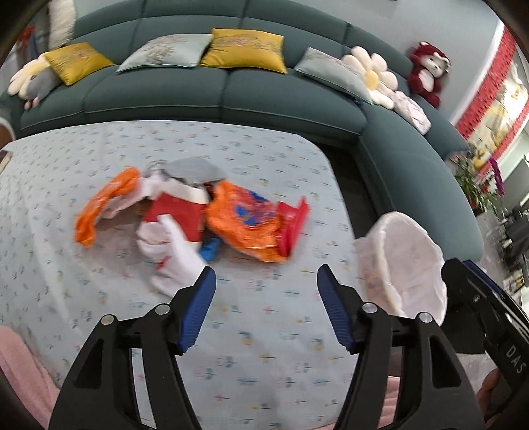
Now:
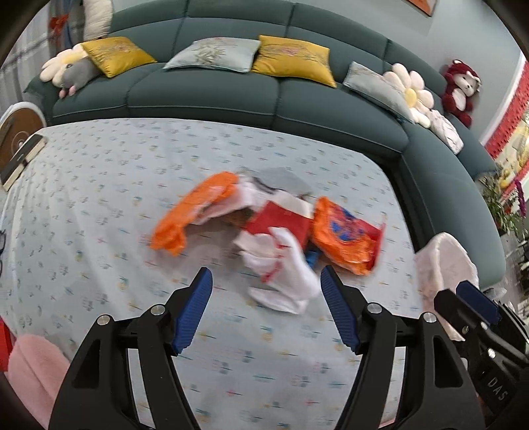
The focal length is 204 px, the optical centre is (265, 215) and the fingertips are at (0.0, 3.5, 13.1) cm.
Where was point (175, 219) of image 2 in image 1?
[84, 215]
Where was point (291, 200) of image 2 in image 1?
[177, 187]
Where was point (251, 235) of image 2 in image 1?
[148, 224]
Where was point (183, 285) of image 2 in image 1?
[100, 274]
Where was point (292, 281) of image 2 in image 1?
[178, 267]
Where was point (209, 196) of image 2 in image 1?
[107, 191]
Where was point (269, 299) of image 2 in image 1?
[166, 286]
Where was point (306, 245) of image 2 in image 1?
[202, 232]
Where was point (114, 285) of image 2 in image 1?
[54, 278]
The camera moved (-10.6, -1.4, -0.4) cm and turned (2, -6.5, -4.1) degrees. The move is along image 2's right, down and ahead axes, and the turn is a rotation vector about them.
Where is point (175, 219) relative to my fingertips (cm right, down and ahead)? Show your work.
Match in image 1: (84, 215)
Lens distortion: too large to triangulate
Depth ≈ 20.4 cm
Right of the camera ≈ -9.6 cm
Down from the camera ≈ 0.5 cm
From the fingertips = (right, down, depth) - fingertips = (-9.6, 0.5, 20.4) - (0.0, 3.5, 13.1) = (-9.6, -3.0, 7.3) cm
If I closed now, would that point be between the fingertips? no
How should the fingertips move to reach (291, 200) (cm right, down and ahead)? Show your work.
Match in image 1: (177, 187)
Lens distortion: small
Corrected for the turn = (177, 187) rotated by (-2, 6.5, 4.1) degrees = (205, 190)
Shift in x = 205 - 291 = -86 px
Pixels from centre = 205 - 265 = -60 px
Depth = (focal length × move right - pixels from centre × move ahead) / shift = (204 × (-10.6) - (-60) × (-0.4)) / (-86) = (-2162.4 - 24) / (-86) = -2186.4 / (-86) = 25.4 cm
Right of the camera = (x - centre x) × depth / focal length = (291 - 265) × 25.4 / 204 = 3.2 cm
Down from the camera = (y - centre y) × depth / focal length = (200 - 215) × 25.4 / 204 = -1.9 cm
From the fingertips = (right, down, depth) - fingertips = (3.2, -1.9, 25.4) - (0.0, 3.5, 13.1) = (3.2, -5.4, 12.3) cm
If I closed now, would that point be between the fingertips? no
